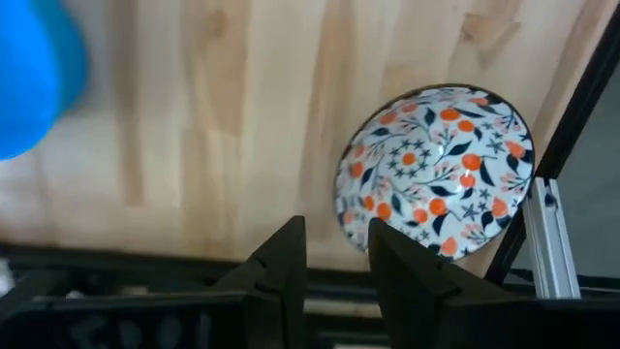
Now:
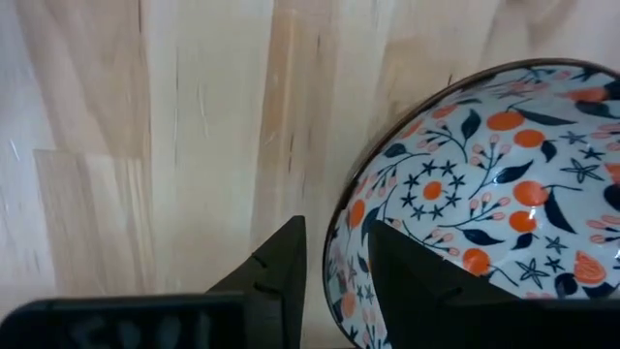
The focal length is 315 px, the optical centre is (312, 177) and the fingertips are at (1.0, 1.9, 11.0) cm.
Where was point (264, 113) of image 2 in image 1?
[310, 107]
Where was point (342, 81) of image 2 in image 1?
[358, 88]
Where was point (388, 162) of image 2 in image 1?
[378, 139]
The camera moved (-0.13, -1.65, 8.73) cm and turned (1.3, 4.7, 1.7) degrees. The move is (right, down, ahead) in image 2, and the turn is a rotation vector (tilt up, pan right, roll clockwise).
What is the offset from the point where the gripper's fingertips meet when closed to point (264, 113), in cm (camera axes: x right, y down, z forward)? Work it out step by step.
In image 1: (310, 107)
Lens distortion: small
Without the rotation = (310, 107) rotated by (-1.3, -4.7, -1.7) degrees = (282, 115)
Shift in x = 282 - 264 = 18 px
Pixels from centre = 282 - 312 = -30 px
Depth = (focal length × move right - pixels from centre × move ahead) / shift = (315 × (-0.13) - (-30) × 8.73) / 18 = (-40.95 - (-261.9)) / 18 = 220.95 / 18 = 12.3 cm
Right of the camera = (x - centre x) × depth / focal length = (264 - 312) × 12.3 / 315 = -1.9 cm
Down from the camera = (y - centre y) × depth / focal length = (113 - 177) × 12.3 / 315 = -2.5 cm
From the fingertips = (right, down, depth) - fingertips = (-1.9, -2.5, 12.3) - (1.0, 1.9, 11.0) = (-2.9, -4.4, 1.3) cm
Would the fingertips close on that exact spot? no
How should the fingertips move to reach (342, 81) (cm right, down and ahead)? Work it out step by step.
In image 1: (358, 88)
Lens distortion: small
Without the rotation = (358, 88) rotated by (-1.3, -4.7, -1.7) degrees = (329, 95)
Shift in y = 95 - 81 = 14 px
Pixels from centre = 95 - 177 = -82 px
Depth = (focal length × move down - pixels from centre × move ahead) / shift = (315 × (-1.65) - (-82) × 8.73) / 14 = (-519.75 - (-715.86)) / 14 = 196.11 / 14 = 14.0 cm
Right of the camera = (x - centre x) × depth / focal length = (342 - 312) × 14.0 / 315 = 1.3 cm
Down from the camera = (y - centre y) × depth / focal length = (81 - 177) × 14.0 / 315 = -4.3 cm
From the fingertips = (right, down, depth) - fingertips = (1.3, -4.3, 14.0) - (1.0, 1.9, 11.0) = (0.3, -6.2, 3.0) cm
Would the fingertips close on that exact spot? no
